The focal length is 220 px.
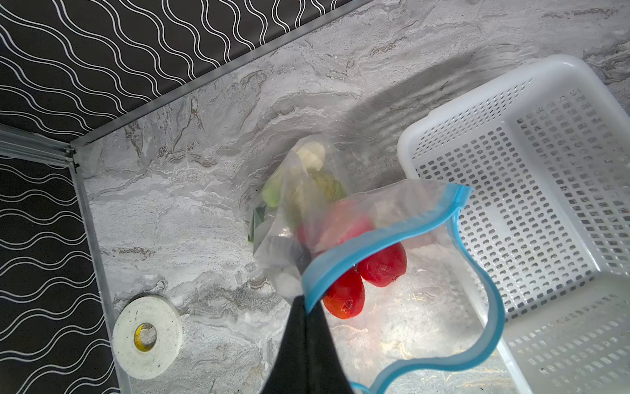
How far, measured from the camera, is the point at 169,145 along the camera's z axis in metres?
0.43

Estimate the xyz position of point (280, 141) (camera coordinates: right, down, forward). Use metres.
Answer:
(-0.055, -0.076, 0.414)

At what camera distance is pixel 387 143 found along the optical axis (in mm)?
396

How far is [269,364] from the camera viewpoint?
35.8 centimetres

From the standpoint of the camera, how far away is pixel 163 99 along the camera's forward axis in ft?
1.53

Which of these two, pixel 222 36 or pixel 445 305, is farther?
pixel 222 36

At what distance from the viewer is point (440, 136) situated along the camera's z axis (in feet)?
1.10

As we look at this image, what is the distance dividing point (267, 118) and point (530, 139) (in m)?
0.45

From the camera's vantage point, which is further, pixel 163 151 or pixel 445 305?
pixel 163 151

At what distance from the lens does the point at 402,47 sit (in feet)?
1.38

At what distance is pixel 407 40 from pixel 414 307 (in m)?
0.45

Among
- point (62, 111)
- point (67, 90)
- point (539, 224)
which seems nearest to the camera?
point (539, 224)

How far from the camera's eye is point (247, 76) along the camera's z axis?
0.44 meters

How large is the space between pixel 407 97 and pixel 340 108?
124 millimetres

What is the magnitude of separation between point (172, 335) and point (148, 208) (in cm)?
21.2

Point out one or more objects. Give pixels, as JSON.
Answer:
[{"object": "light-blue zipper", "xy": [392, 233]}, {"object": "food", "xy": [383, 264]}, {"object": "clear zip-top bag", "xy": [392, 204]}]

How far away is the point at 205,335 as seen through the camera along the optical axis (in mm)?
373

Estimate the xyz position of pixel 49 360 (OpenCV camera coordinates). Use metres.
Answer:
(-0.406, 0.259, 0.345)
